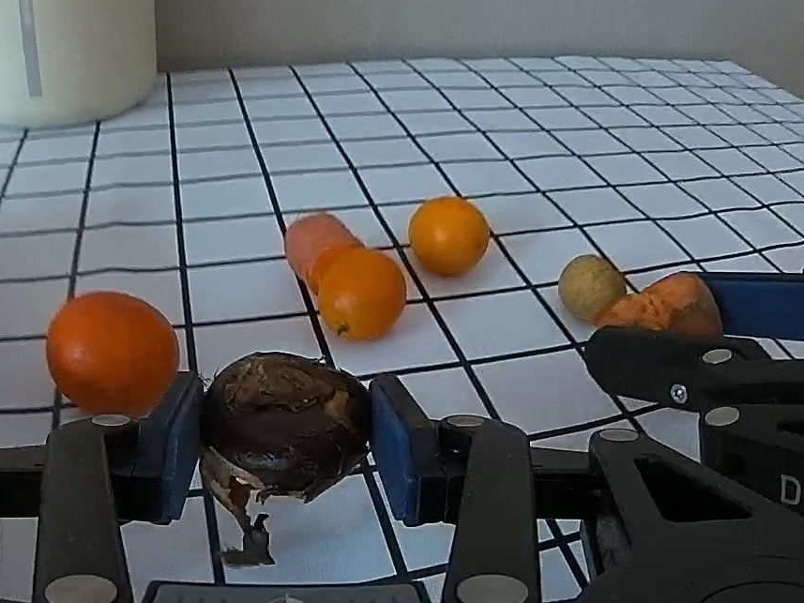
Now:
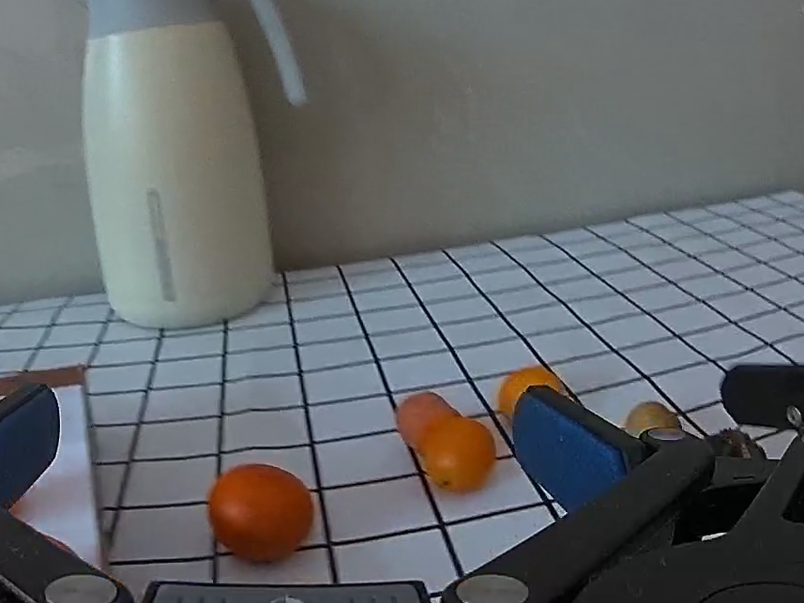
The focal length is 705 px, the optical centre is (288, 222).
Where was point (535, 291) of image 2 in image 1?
[450, 116]
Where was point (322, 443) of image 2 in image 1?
[195, 267]
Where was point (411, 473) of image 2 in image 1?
[300, 311]
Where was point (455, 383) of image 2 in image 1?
[356, 207]
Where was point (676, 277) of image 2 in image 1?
[609, 123]
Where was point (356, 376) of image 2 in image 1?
[240, 191]
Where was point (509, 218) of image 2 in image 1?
[425, 38]
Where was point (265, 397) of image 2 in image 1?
[133, 209]
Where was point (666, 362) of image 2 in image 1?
[600, 213]
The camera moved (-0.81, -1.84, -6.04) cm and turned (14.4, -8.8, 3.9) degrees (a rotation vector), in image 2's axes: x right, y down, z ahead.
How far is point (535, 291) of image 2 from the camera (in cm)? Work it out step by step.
In image 1: (450, 116)
Lens distortion: too large to triangulate
Depth ≈ 50.0 cm
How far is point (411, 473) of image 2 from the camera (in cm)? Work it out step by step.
In image 1: (300, 311)
Lens distortion: too large to triangulate
Depth ≈ 31.3 cm
